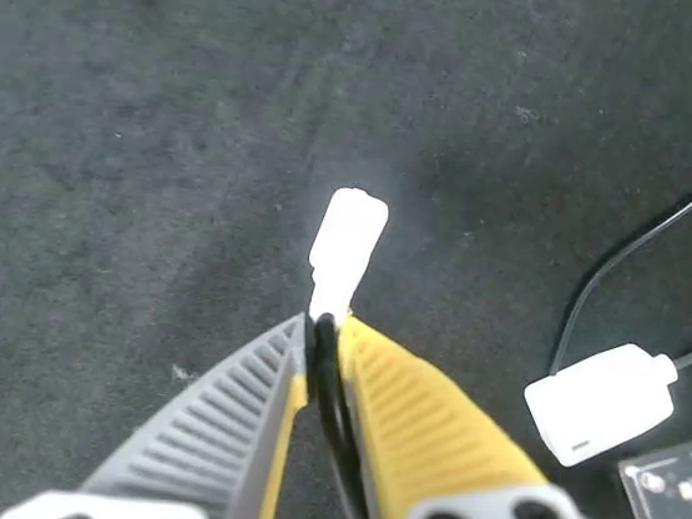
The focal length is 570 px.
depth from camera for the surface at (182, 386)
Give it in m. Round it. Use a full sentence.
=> The surface at (182, 386) sits 0.22 meters from the camera.
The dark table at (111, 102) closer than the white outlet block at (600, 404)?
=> Yes
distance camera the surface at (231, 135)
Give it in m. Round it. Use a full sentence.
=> The z-distance from the camera to the surface at (231, 135) is 0.19 meters.
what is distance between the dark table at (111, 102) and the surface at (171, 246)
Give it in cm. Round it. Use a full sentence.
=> The real-world distance between the dark table at (111, 102) and the surface at (171, 246) is approximately 5 centimeters.
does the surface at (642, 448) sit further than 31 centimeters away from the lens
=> No
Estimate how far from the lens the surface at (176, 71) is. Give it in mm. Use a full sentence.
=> The z-distance from the camera to the surface at (176, 71) is 181 millimeters.
